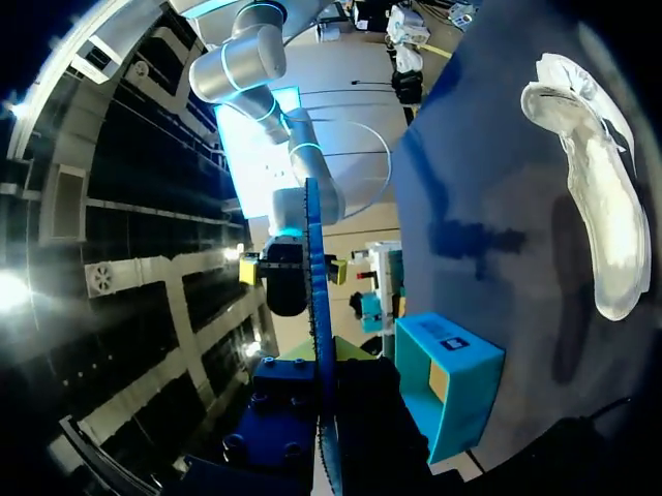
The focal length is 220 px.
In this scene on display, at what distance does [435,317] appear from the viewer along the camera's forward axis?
23.05 inches

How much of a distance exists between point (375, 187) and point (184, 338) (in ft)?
13.610

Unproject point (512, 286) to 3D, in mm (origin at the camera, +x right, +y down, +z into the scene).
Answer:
(332, 61, 289)

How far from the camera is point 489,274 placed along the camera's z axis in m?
0.361

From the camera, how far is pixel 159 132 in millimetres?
2813

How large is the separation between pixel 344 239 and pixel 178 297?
3.373 m

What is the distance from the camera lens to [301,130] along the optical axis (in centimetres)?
53.5

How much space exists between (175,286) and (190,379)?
1.876m

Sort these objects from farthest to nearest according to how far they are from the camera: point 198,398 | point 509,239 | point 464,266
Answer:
point 198,398 > point 464,266 > point 509,239

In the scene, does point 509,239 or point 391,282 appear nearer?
point 509,239

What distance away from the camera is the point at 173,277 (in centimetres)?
332.4

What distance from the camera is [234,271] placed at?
518.4 centimetres

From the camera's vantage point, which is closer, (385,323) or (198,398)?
(385,323)

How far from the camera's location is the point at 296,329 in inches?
100.64

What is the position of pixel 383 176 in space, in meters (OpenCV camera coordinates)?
(0.547, -0.777, 2.066)

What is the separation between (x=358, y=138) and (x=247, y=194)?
47.40 inches

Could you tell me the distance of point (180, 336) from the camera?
3218mm

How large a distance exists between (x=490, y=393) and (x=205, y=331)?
4.884 m

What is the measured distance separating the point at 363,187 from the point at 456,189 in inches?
67.24

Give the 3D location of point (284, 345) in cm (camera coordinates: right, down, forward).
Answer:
(-56.9, 119.7, 261.7)

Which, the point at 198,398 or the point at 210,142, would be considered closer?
the point at 198,398

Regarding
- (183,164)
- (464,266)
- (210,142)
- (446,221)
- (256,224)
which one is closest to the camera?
(464,266)

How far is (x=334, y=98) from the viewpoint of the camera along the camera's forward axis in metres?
1.920
